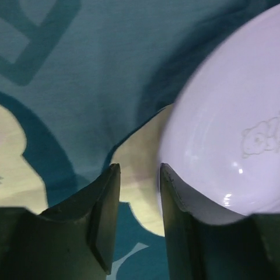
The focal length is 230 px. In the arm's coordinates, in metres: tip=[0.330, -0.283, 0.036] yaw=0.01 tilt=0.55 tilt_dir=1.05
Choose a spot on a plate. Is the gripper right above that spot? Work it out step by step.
Plate: pixel (251, 116)
Spot straight below the gripper: (134, 160)
Error right in the image ≈ 0.089 m
Error up in the image ≈ 0.025 m
Image right, in the arm's axes = (cos(yaw), sin(yaw)) = (cos(0.01), sin(0.01)) = (1.000, 0.010)
Image up, in the arm's axes = (-sin(yaw), cos(yaw)) = (-0.010, 1.000)
Move = error right × image right + error up × image up = 0.089 × (1.000, 0.010) + 0.025 × (-0.010, 1.000) = (0.089, 0.026) m
Target = tip + move = (0.330, -0.283) + (0.089, 0.026) = (0.419, -0.257) m
Distance to move = √(0.089² + 0.026²) = 0.093 m
Lined up (within 0.02 m)? 0.093 ≥ 0.02, so no
